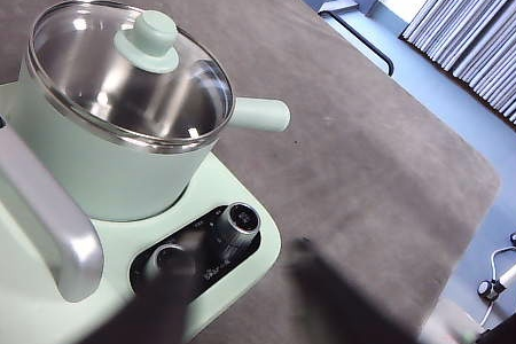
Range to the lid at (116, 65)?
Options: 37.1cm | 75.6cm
37.1cm
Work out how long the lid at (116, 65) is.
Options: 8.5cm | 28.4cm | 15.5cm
15.5cm
